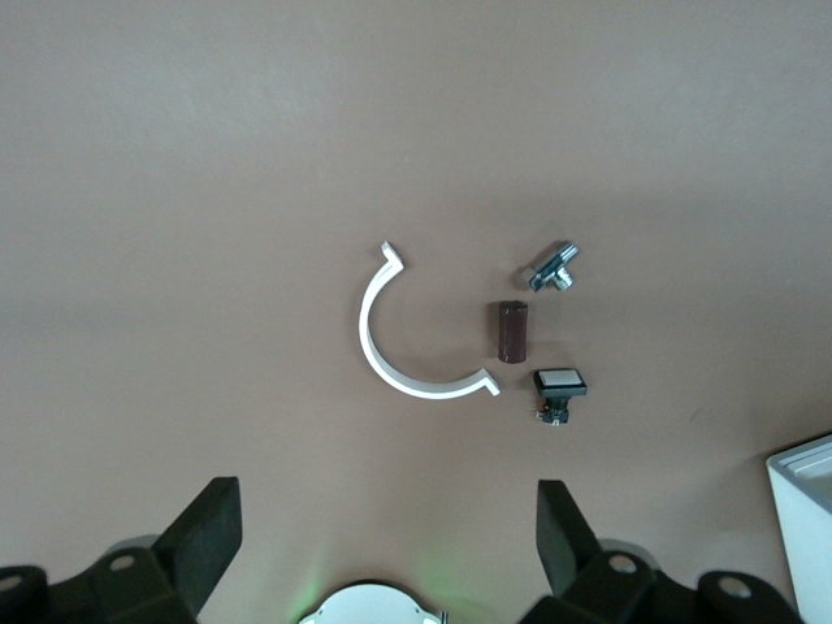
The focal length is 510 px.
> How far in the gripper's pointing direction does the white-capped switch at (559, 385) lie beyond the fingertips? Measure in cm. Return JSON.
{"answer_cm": 36.5}
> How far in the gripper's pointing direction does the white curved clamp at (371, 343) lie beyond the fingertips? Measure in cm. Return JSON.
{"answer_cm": 36.0}
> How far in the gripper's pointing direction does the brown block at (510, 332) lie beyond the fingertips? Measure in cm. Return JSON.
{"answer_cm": 35.5}
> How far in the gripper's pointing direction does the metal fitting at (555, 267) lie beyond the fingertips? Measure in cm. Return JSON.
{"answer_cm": 34.6}
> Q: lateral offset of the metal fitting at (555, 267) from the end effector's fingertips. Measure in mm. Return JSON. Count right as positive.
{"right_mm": 145}
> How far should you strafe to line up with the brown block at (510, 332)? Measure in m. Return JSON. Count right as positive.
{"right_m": 0.102}
